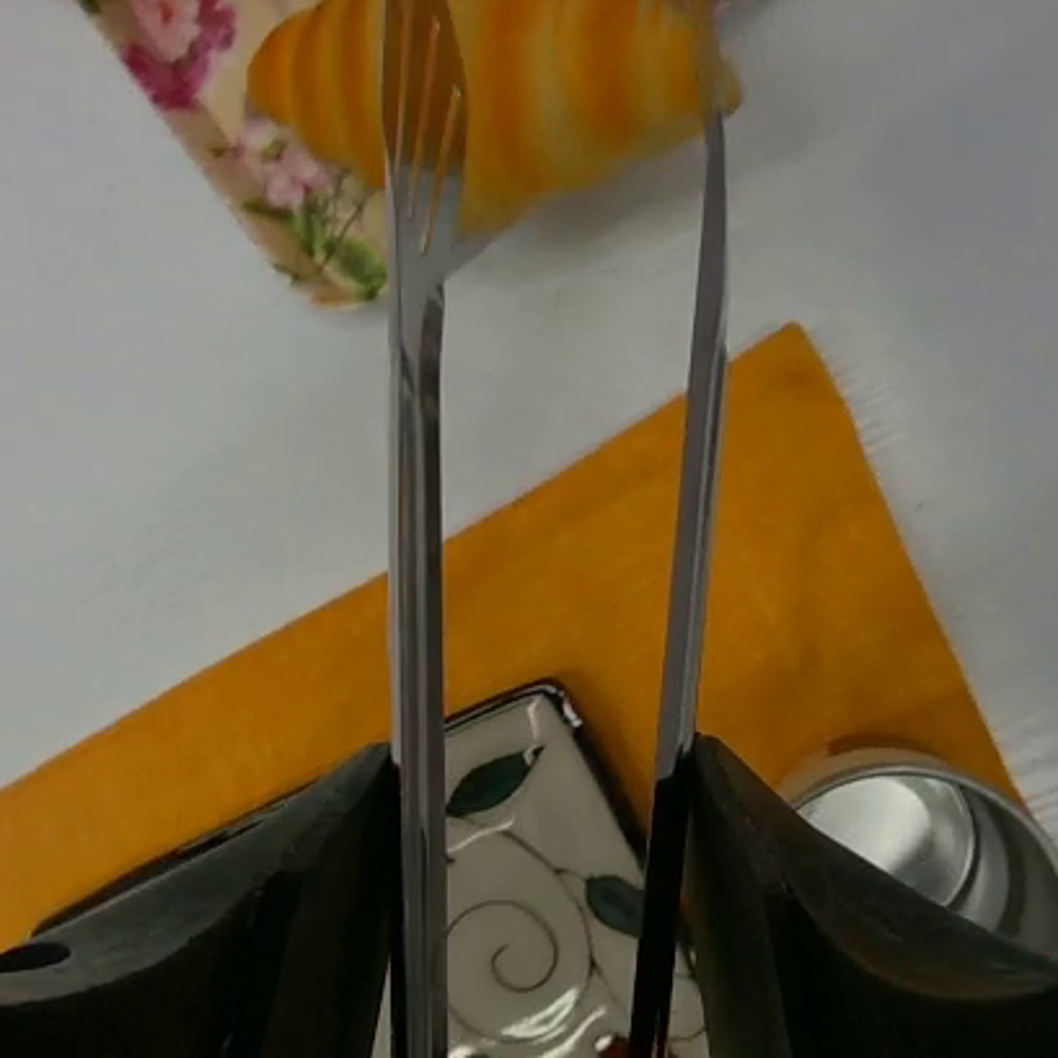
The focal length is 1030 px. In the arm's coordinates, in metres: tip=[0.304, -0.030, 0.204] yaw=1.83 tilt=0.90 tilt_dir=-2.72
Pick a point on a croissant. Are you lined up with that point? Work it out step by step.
Croissant: at (583, 89)
Spot straight below the gripper: (674, 696)
Offset right in the image ≈ -0.012 m
Offset up in the image ≈ 0.151 m
Image right, in the arm's axes = (cos(yaw), sin(yaw)) = (cos(1.83), sin(1.83)) = (-0.256, 0.967)
Image up, in the arm's axes = (-sin(yaw), cos(yaw)) = (-0.967, -0.256)
Move = offset right × image right + offset up × image up = -0.012 × (-0.256, 0.967) + 0.151 × (-0.967, -0.256) = (-0.143, -0.050) m
Target = tip + move = (0.304, -0.030) + (-0.143, -0.050) = (0.161, -0.080) m
Length of the move = √((-0.143)² + (-0.050)²) = 0.151 m
Lined up (within 0.02 m)? 0.151 ≥ 0.02, so no
